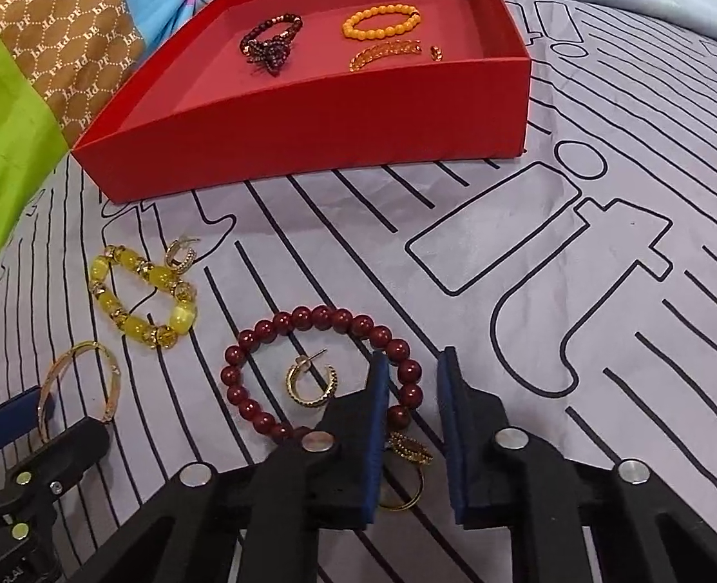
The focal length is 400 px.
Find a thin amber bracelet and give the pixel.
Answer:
(384,51)

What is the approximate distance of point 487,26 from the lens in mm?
204

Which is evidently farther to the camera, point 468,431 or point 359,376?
point 359,376

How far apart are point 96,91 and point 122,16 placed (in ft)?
0.303

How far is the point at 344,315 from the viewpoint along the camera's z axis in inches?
5.49

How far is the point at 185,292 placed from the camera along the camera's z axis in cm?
16.2

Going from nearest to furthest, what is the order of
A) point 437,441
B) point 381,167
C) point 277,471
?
point 277,471 < point 437,441 < point 381,167

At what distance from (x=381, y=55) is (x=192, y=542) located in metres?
0.268

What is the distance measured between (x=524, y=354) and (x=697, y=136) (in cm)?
16.6

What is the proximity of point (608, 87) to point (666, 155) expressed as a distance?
0.063 m

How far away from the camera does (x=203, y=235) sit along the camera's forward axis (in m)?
0.182

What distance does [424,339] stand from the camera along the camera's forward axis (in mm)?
132

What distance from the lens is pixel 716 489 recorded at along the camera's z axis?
0.077 m

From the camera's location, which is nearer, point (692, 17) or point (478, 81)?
point (478, 81)

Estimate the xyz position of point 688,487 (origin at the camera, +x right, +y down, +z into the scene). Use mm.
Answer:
(100, 65, 82)

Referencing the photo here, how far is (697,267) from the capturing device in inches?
4.52

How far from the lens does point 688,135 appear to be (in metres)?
0.147

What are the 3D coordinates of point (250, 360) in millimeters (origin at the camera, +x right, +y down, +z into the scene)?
(-41, 26, 145)
